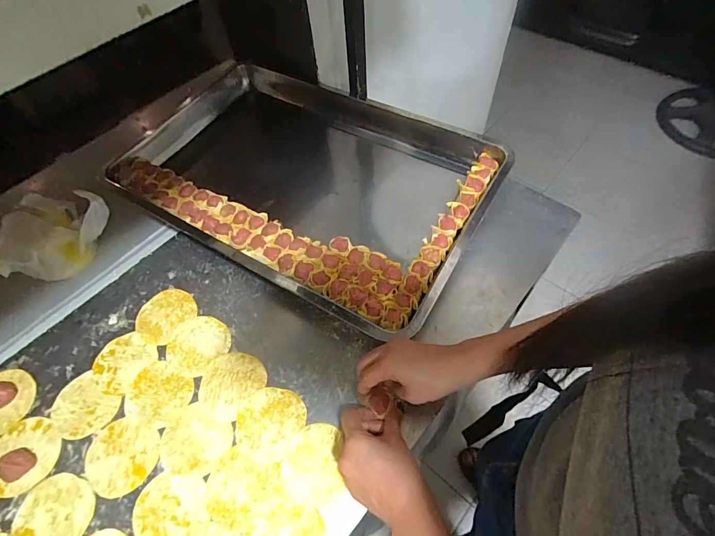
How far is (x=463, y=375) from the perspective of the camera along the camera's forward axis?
0.391m

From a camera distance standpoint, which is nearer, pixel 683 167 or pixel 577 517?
pixel 577 517

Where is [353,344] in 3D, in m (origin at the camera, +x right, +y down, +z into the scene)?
(-0.005, 0.101, 0.516)

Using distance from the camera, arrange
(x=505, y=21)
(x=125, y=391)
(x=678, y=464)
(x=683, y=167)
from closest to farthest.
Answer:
(x=678, y=464)
(x=125, y=391)
(x=505, y=21)
(x=683, y=167)

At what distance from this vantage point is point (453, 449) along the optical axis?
112.6cm

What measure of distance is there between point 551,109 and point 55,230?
1938 millimetres

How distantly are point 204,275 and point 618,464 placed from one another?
21.50 inches

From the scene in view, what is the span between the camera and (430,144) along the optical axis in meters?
0.677

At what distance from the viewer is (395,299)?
1.679ft

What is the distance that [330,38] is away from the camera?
714mm

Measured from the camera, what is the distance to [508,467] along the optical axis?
341 mm

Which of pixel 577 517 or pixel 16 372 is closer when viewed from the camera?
pixel 577 517

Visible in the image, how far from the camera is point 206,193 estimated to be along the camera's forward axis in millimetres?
629

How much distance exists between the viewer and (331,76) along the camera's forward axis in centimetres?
76.9

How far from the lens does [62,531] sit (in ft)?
1.368

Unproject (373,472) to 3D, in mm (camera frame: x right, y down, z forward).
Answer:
(15, 191, 364)

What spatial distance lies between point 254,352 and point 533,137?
1.713 m

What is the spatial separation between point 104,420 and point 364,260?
0.382 m

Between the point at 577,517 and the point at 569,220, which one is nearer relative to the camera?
the point at 577,517

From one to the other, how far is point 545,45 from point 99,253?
1.834 m

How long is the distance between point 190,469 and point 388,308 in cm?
29.7

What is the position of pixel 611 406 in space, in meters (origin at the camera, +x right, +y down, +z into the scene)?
(0.120, 0.066, 0.185)

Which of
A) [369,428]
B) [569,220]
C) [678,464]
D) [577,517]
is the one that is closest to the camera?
[678,464]
